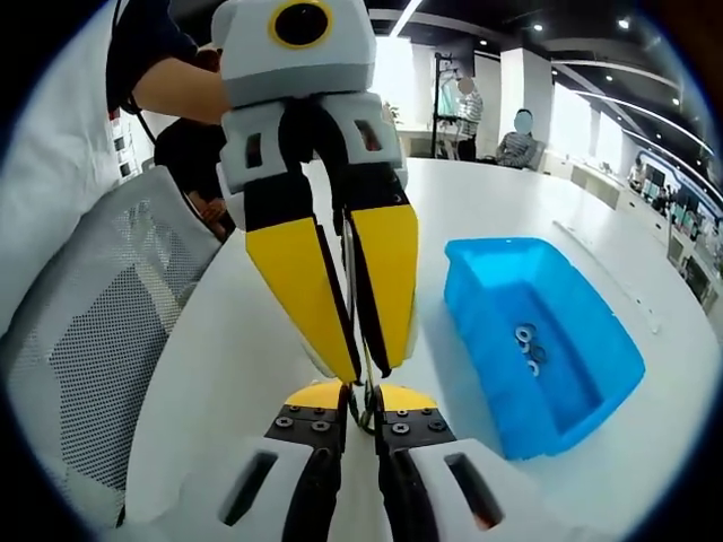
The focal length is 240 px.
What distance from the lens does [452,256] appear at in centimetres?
16.9

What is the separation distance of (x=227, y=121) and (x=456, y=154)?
2.404 meters

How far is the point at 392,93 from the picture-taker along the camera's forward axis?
300.1cm

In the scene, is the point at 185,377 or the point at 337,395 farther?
the point at 185,377

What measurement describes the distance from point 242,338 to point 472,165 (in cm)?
77.0

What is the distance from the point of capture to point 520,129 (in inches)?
59.10

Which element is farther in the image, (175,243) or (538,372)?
(175,243)

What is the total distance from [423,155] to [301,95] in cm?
285.7

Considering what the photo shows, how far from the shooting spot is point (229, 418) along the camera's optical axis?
0.392 feet

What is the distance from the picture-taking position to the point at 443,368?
15.1 cm

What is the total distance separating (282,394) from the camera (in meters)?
0.138

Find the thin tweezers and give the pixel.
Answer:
(367, 352)

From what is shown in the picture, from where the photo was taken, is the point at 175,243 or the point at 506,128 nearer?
the point at 175,243

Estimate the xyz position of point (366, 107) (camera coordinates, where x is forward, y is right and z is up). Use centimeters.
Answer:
(9.6, 0.2, 8.3)

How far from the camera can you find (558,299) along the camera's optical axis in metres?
0.167

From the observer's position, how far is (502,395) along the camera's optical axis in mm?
110

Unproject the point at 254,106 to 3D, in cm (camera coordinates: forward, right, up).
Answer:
(8.8, -5.4, 8.5)

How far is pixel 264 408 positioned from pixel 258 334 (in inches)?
2.59
